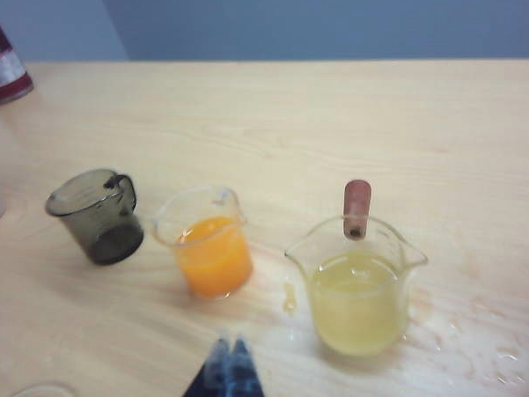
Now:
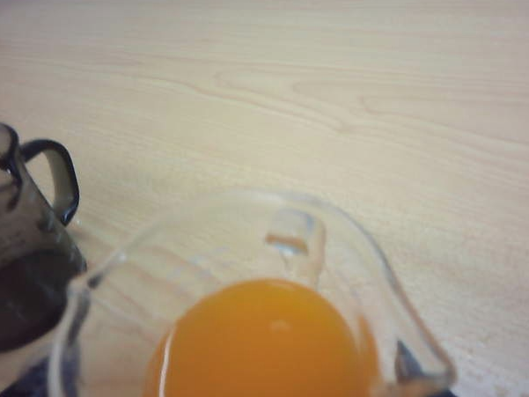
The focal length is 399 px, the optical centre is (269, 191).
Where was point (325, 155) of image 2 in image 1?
[254, 171]
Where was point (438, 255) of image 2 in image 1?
[292, 211]
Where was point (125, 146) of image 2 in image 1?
[153, 174]
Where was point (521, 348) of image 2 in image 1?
[311, 239]
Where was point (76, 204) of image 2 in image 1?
[135, 203]
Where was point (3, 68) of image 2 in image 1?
[67, 128]
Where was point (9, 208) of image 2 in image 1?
[117, 202]
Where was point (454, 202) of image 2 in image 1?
[306, 189]
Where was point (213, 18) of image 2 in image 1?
[200, 84]
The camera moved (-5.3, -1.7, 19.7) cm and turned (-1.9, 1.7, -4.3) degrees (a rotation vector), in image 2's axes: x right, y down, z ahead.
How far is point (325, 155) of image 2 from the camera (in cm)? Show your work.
In image 1: (254, 171)
Lens distortion: small
With the camera's turn undone = (254, 171) rotated by (1.9, -1.7, 4.3) degrees = (244, 156)
Disparity in x = 244 − 325 = -81 px
Pixels from centre = 244 − 269 = -25 px
Depth = (focal length × move right − pixels from centre × move ahead) / disparity = (399 × (-5.3) − (-25) × 19.7) / (-81) = (-2114.7 − (-492.5)) / (-81) = -1622.2 / (-81) = 20.0 cm
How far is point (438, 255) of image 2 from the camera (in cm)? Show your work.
In image 1: (292, 211)
Lens distortion: small
With the camera's turn undone = (292, 211) rotated by (1.9, -1.7, 4.3) degrees = (279, 199)
Disparity in x = 279 − 438 = -159 px
Pixels from centre = 279 − 269 = 10 px
Depth = (focal length × move right − pixels from centre × move ahead) / disparity = (399 × (-5.3) − 10 × 19.7) / (-159) = (-2114.7 − 197) / (-159) = -2311.7 / (-159) = 14.5 cm
